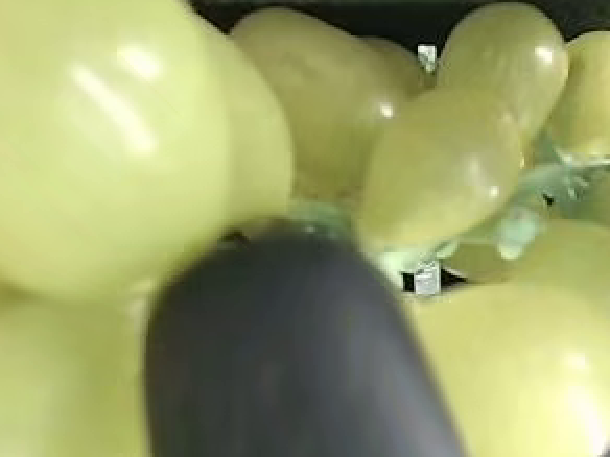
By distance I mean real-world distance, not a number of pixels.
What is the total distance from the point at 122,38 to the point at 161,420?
0.03 metres

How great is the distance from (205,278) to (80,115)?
15mm

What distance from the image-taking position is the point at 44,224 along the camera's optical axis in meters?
0.05

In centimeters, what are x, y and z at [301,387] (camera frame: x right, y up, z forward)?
(0.0, -1.1, 4.5)

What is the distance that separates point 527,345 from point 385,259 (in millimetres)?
30

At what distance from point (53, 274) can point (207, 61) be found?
0.070 ft

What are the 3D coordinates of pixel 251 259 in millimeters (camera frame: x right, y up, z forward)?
(-4, -2, 54)

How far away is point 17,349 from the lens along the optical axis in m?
0.06

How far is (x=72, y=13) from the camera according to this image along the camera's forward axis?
0.05m

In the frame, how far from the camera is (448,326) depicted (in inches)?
2.35

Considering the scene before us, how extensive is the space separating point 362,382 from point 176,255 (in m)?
0.02

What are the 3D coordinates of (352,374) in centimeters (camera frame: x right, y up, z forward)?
(0.4, -1.1, 4.6)

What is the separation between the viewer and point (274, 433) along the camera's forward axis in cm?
4.4

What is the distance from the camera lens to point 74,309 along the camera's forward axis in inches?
2.38

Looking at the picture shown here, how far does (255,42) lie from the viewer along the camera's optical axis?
3.27 inches

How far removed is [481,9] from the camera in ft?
0.27

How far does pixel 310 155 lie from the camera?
0.282 ft
